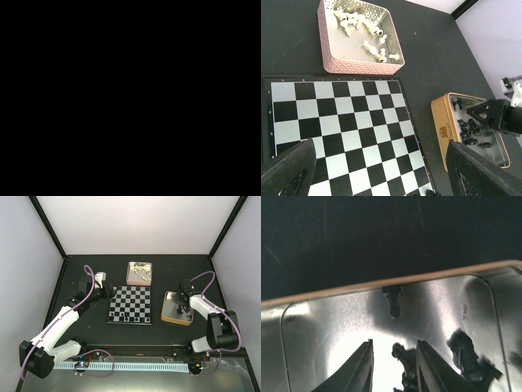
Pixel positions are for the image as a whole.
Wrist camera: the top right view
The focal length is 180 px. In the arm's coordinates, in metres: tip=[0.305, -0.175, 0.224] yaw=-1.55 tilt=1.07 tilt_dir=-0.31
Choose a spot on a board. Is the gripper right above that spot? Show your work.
Board: at (344, 125)
Spot straight below the gripper: (311, 175)
Offset right in the image ≈ 0.040 m
Offset up in the image ≈ 0.081 m
Image right, in the arm's axes = (cos(yaw), sin(yaw)) = (cos(-1.55), sin(-1.55)) = (0.021, -1.000)
Image up, in the arm's axes = (-sin(yaw), cos(yaw)) = (1.000, 0.021)
Move = offset right * image right + offset up * image up = 0.040 * (0.021, -1.000) + 0.081 * (1.000, 0.021) = (0.082, -0.038) m
Goal = tip + move = (0.305, -0.175) + (0.082, -0.038) = (0.387, -0.213) m
Length of the move = sqrt(0.082^2 + (-0.038)^2) = 0.090 m
Lined up (within 0.02 m)? 0.090 >= 0.02, so no
